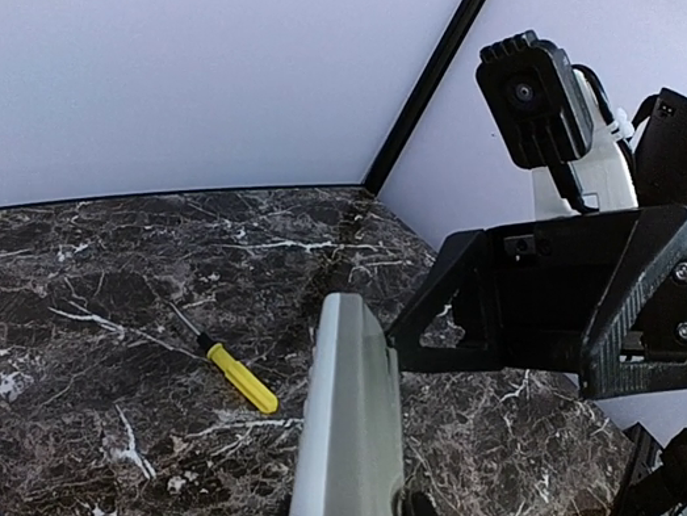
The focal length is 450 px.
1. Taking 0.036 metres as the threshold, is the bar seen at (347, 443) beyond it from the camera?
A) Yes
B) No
A
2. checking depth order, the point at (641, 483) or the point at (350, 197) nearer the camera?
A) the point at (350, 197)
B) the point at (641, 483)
B
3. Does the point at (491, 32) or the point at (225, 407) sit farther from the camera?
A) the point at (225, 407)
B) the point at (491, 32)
B
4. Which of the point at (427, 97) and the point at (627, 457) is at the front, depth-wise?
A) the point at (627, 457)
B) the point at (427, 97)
A
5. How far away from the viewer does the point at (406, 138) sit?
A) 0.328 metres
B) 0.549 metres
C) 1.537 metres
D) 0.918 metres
D
